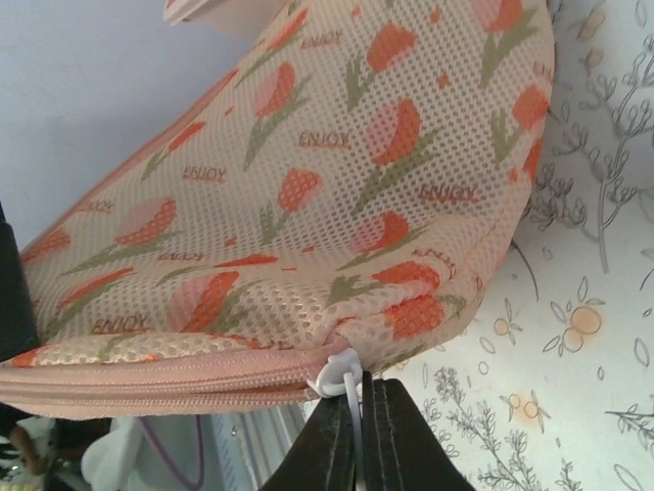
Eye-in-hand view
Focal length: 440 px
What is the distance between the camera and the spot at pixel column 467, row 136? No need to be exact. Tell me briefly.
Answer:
I'd say 179 mm.
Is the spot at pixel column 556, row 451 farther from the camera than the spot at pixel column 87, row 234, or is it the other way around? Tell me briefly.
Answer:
The spot at pixel column 87, row 234 is further away.
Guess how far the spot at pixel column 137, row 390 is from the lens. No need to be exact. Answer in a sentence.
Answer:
The spot at pixel column 137, row 390 sits about 119 mm away.
